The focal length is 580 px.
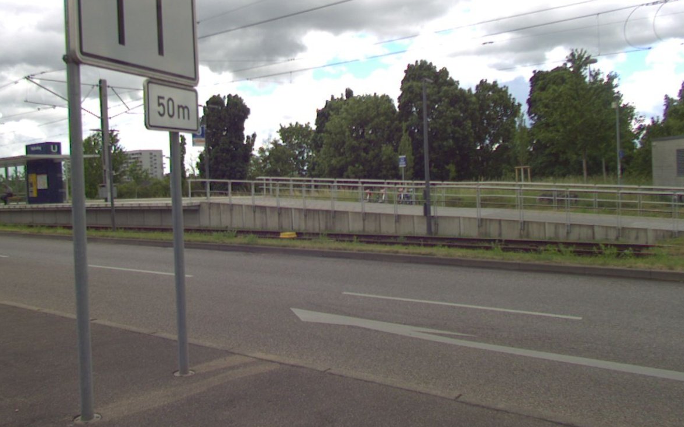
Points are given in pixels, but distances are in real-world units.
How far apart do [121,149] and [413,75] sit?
26.9 m

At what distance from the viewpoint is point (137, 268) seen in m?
11.0

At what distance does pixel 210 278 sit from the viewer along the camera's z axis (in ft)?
31.7

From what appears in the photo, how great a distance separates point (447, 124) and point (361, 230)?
83.3 ft

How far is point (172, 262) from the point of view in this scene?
470 inches

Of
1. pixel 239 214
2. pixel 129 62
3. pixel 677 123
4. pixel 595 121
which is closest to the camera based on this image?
pixel 129 62

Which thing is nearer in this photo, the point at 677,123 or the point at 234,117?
the point at 677,123

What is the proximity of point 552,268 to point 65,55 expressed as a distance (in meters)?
8.66

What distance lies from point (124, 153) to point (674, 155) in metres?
42.0

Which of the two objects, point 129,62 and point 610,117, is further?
point 610,117

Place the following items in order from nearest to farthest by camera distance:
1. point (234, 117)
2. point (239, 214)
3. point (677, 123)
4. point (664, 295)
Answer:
1. point (664, 295)
2. point (239, 214)
3. point (677, 123)
4. point (234, 117)

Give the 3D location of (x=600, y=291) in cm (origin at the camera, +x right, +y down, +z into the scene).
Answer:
(339, 99, 820)

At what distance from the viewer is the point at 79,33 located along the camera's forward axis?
3104mm

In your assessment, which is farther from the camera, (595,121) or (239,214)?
(595,121)

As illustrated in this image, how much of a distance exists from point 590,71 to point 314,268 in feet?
84.2

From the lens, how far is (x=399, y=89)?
47976mm

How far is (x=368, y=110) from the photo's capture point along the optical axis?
145 ft

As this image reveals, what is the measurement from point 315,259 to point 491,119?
38070 millimetres

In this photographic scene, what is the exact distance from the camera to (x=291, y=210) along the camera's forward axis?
69.6ft

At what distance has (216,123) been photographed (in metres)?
56.3

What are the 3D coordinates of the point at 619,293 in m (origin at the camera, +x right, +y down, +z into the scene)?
(3.54, 0.98, 8.02)

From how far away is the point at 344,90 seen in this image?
51107 millimetres

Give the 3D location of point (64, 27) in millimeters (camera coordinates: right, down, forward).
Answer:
(-1586, -1034, 3145)
